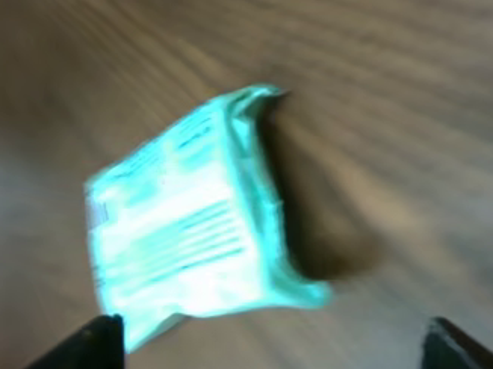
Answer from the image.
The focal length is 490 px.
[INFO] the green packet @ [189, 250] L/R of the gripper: left
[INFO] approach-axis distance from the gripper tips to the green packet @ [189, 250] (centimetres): 6.7
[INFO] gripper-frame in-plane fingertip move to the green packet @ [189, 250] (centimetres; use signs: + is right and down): -2.8, 2.4
